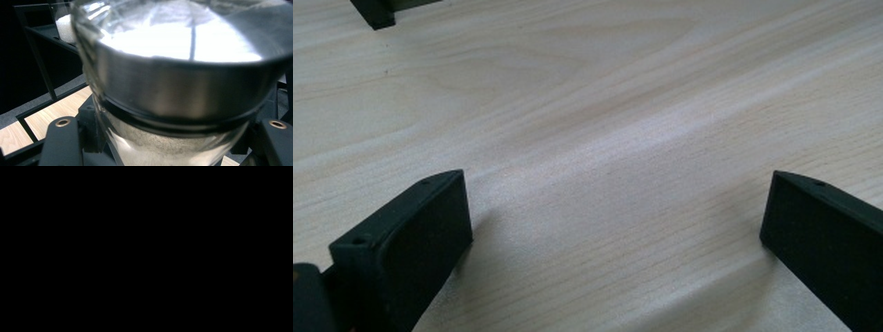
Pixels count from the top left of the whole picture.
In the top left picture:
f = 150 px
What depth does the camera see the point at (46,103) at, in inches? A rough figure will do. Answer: 14 inches
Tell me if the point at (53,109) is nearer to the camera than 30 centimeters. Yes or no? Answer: no
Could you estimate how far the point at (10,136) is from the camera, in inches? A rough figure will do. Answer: 16 inches
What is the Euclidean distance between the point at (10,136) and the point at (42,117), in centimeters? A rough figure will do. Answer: 9 centimeters
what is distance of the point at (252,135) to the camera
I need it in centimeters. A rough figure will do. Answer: 7 centimeters
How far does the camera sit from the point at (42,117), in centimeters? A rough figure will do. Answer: 48 centimeters
